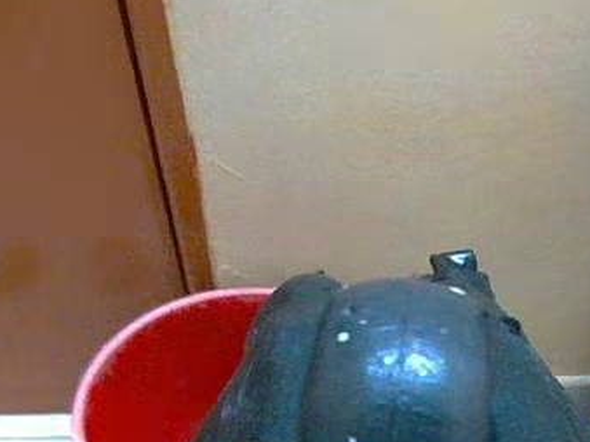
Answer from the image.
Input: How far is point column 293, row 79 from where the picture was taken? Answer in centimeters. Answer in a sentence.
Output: Seen from the camera, point column 293, row 79 lies at a depth of 64.5 cm.
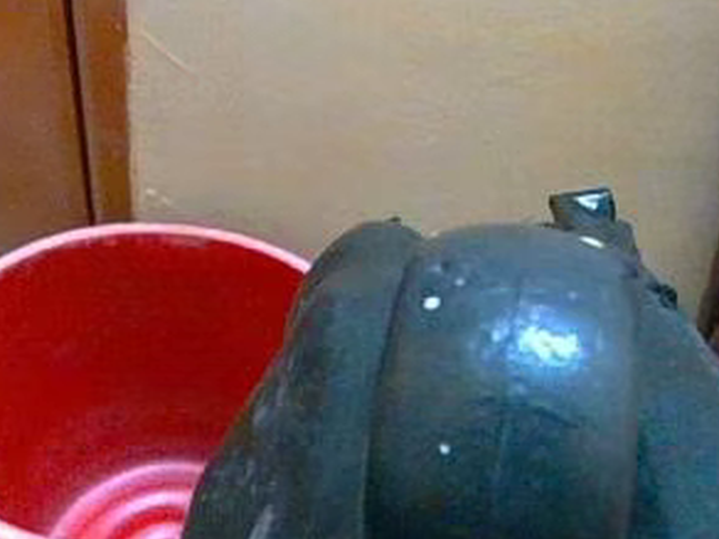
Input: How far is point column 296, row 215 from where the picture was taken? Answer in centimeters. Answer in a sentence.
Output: Seen from the camera, point column 296, row 215 lies at a depth of 80.0 cm.
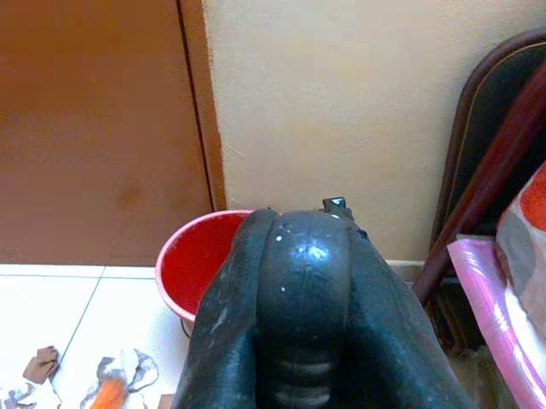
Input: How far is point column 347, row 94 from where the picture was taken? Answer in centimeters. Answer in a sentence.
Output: Seen from the camera, point column 347, row 94 lies at a depth of 60.3 cm.
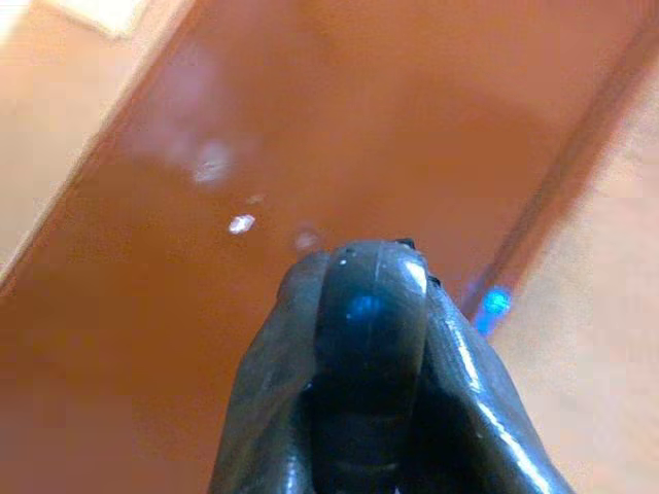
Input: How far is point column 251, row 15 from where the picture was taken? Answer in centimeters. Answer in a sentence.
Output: Seen from the camera, point column 251, row 15 lies at a depth of 84.5 cm.
